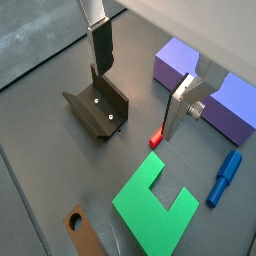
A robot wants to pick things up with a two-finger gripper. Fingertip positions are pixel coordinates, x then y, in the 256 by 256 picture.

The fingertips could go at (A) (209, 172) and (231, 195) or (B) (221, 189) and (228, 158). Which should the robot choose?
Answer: A

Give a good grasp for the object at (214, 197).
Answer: [[211, 168], [234, 190]]

